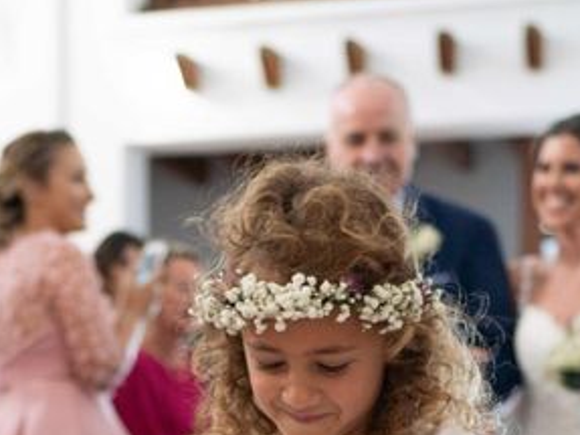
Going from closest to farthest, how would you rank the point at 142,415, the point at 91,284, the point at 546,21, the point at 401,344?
the point at 401,344
the point at 91,284
the point at 142,415
the point at 546,21

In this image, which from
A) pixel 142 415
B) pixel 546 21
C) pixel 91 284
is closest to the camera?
pixel 91 284

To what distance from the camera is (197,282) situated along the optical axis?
2.92m

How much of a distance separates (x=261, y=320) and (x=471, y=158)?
15495mm

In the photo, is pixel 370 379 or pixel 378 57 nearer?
pixel 370 379

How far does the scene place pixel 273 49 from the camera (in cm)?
1567

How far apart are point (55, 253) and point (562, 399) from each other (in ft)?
5.00

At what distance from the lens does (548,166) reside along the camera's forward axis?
5.71 meters

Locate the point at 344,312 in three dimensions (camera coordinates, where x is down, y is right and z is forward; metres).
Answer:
(0.13, 0.07, 2.67)

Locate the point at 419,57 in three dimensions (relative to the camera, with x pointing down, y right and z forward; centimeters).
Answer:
(-123, 100, 1522)

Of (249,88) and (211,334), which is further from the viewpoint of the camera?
(249,88)

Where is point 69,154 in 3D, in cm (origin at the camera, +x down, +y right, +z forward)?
(-18, -64, 570)

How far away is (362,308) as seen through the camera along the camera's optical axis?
2696 millimetres

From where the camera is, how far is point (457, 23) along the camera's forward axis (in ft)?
49.7

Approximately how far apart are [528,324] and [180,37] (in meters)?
10.5

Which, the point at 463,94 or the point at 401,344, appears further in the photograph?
the point at 463,94

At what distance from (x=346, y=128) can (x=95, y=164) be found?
11089mm

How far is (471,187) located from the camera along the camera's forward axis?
18205 mm

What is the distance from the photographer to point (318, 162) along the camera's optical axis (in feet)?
9.69

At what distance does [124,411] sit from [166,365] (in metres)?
0.56

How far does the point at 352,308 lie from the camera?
2.70 meters

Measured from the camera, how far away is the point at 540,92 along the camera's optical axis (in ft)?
48.9

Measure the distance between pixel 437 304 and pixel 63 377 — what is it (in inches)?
120
